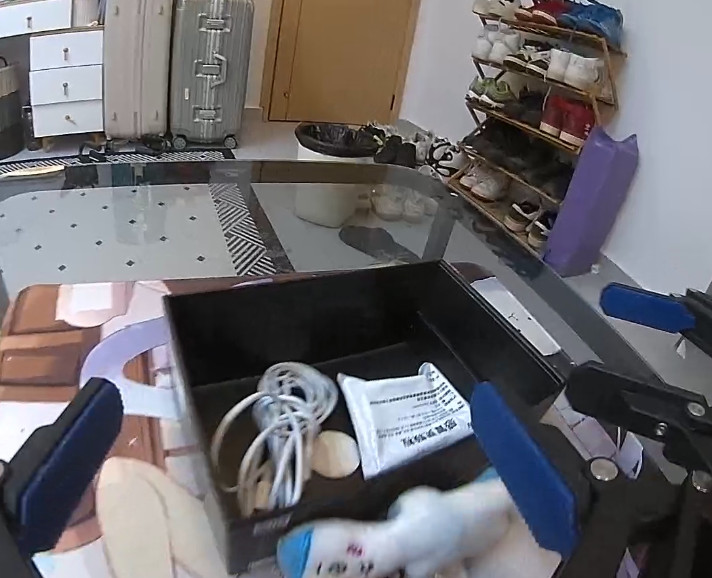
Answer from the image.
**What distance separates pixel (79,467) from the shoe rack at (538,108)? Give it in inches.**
70.7 inches.

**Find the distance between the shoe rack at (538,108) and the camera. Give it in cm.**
147.4 centimeters.

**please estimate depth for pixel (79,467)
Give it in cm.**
7.4 centimeters.

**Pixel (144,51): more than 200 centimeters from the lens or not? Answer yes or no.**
No.

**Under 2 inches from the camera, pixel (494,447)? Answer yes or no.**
No.

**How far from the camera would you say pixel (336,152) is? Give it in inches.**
46.3 inches.

